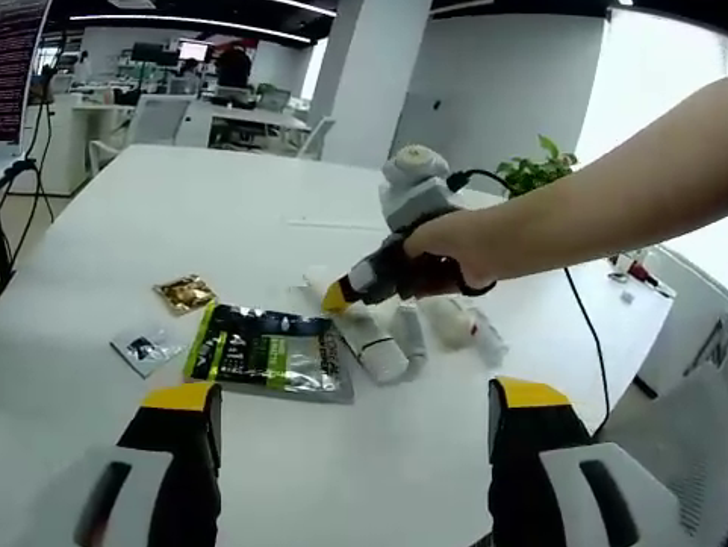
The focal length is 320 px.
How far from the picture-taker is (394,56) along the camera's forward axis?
2.637 m

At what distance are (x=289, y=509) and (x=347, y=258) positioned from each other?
1.357ft

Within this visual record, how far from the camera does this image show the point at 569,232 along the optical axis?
0.183 metres

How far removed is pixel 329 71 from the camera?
9.050 ft

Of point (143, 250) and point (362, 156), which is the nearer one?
point (143, 250)

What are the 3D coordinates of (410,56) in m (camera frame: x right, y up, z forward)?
(0.495, 2.177, 2.693)

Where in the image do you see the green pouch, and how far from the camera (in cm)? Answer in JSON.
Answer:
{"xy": [270, 352], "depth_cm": 30.9}

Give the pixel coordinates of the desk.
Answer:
(49, 390)

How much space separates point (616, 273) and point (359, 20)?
291.1cm

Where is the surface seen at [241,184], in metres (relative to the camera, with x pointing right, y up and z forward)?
(-0.303, 0.215, 0.726)

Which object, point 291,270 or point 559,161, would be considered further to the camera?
point 559,161

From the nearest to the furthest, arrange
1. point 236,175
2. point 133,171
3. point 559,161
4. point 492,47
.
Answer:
point 133,171
point 236,175
point 559,161
point 492,47

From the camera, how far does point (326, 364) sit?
1.042ft

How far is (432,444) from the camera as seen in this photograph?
0.863ft

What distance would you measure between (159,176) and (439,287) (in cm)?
69.2

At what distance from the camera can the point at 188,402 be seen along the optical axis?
0.279 ft

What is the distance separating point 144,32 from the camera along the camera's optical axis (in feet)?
13.080

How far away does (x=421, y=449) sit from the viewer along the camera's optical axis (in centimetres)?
25.6

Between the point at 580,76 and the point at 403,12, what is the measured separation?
1829 mm
